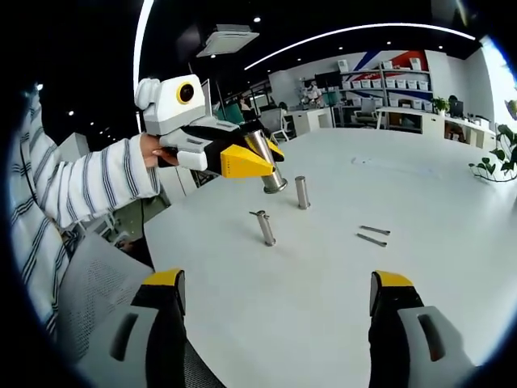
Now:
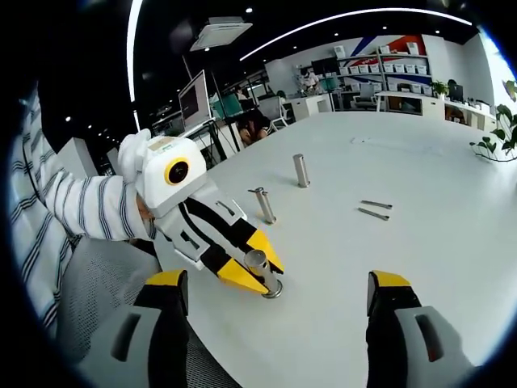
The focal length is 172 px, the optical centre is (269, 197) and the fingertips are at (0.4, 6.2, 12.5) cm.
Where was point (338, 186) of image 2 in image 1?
[338, 209]
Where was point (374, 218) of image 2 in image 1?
[373, 244]
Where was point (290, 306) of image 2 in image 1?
[288, 319]
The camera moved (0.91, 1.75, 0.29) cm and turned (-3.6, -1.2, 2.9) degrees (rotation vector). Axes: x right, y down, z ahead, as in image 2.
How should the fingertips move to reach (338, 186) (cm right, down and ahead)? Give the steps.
Same point in image 1: (338, 209)
Lens distortion: small
Corrected for the turn = (338, 209) rotated by (3.6, 1.2, -2.9) degrees = (342, 195)
Disparity in y = 195 - 186 = 9 px, too small to triangulate
Estimated depth ≈ 30.6 cm
Right of the camera ≈ 13.1 cm
Down from the camera ≈ -2.2 cm
From the fingertips = (right, down, depth) - fingertips = (13.1, -2.2, 30.6) - (0.4, 6.2, 12.5) = (12.7, -8.4, 18.1) cm
Is that point where the fingertips would close? no
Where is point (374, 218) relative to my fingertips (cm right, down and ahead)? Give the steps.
Same point in image 1: (373, 244)
Lens distortion: too large to triangulate
Estimated depth ≈ 21.4 cm
Right of the camera ≈ 15.3 cm
Down from the camera ≈ 3.1 cm
From the fingertips = (right, down, depth) - fingertips = (15.3, 3.1, 21.4) - (0.4, 6.2, 12.5) = (14.9, -3.1, 8.9) cm
Is that point where the fingertips would close? no
